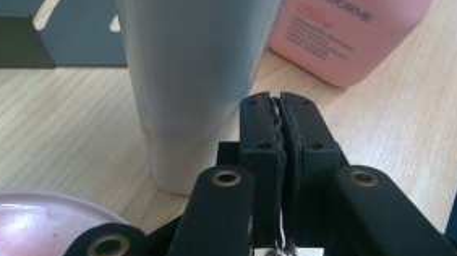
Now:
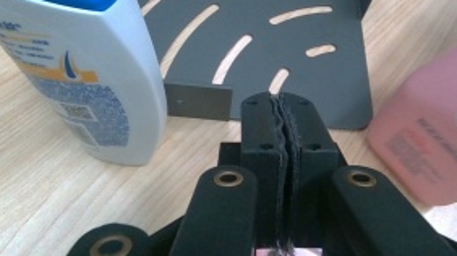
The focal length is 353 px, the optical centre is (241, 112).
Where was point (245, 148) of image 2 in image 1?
on the gripper
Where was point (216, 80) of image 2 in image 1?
[37, 19]
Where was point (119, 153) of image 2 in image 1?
out of view
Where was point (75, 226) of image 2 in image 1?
out of view
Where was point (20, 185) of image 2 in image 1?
out of view
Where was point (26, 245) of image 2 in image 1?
out of view
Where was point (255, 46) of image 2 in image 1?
out of view
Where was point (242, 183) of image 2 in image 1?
on the gripper
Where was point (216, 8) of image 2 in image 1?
out of view
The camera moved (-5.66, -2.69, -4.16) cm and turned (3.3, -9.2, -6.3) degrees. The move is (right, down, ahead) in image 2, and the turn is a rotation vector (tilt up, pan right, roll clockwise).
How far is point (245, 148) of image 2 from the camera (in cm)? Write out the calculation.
Same point in image 1: it moves with the camera, so can't triangulate
Estimated depth: about 8.2 cm
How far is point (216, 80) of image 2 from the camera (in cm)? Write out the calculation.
Same point in image 1: (37, 19)
Lens distortion: small
Corrected for the turn = (37, 19) rotated by (-3.3, 9.2, 6.3) degrees = (118, 29)
Disparity in x = 118 - 216 = -98 px
Pixels from centre = 118 - 241 = -123 px
Depth = (focal length * move right - pixels from centre * move ahead) / disparity = (353 * (-5.66) - (-123) * (-4.16)) / (-98) = (-1997.98 - 511.68) / (-98) = -2509.66 / (-98) = 25.6 cm
